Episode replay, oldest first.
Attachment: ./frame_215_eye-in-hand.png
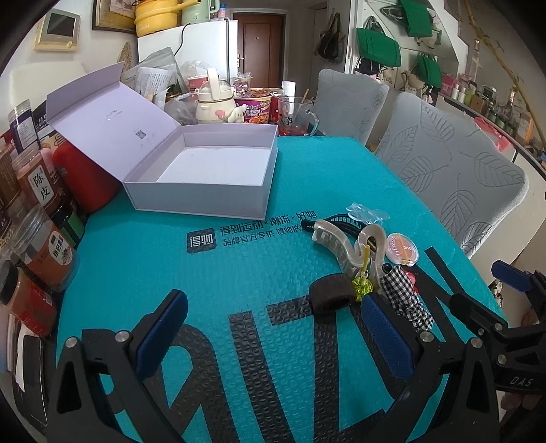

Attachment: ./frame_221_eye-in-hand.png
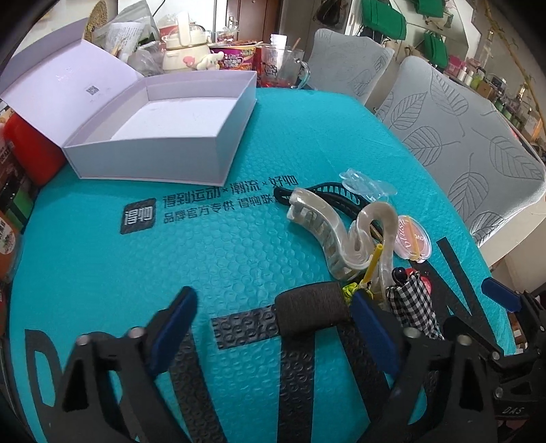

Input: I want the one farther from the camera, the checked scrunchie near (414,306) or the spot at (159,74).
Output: the spot at (159,74)
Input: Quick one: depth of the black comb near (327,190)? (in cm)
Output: about 19.8 cm
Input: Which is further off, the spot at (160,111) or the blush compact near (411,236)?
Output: the spot at (160,111)
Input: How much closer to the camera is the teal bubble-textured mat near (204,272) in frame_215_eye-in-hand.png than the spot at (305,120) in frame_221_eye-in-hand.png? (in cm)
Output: 6.3 cm
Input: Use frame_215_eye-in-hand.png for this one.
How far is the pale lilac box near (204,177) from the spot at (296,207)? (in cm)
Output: about 17.2 cm
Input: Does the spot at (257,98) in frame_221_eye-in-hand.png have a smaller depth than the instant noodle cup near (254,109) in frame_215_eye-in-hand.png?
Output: yes
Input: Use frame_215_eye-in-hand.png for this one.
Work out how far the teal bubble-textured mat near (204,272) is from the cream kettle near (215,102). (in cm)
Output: about 36.0 cm
